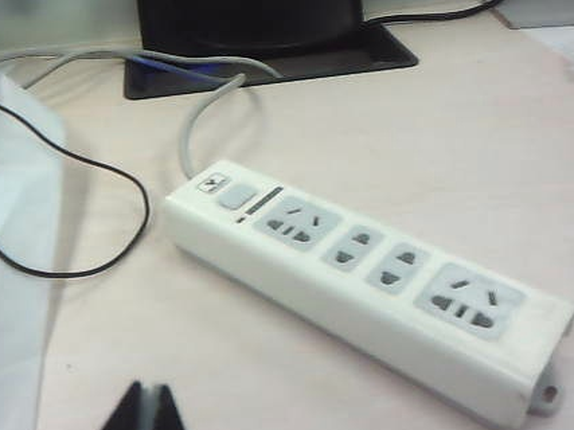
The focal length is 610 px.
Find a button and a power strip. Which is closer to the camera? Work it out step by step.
Button: pixel (238, 195), depth ≈ 33.2 cm
Power strip: pixel (473, 333), depth ≈ 23.9 cm
Comparison: 23.9 < 33.2
Closer to the camera: power strip
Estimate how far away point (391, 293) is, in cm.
26.1
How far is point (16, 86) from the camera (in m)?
0.447
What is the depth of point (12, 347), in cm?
29.0
